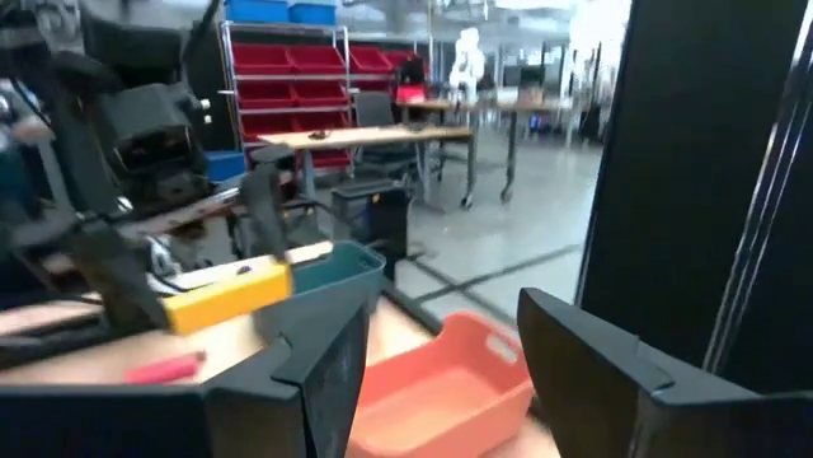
claw tip to the yellow block distance: 196 mm.
tool tip to the orange bin seen at <445, 400>: 395 mm.
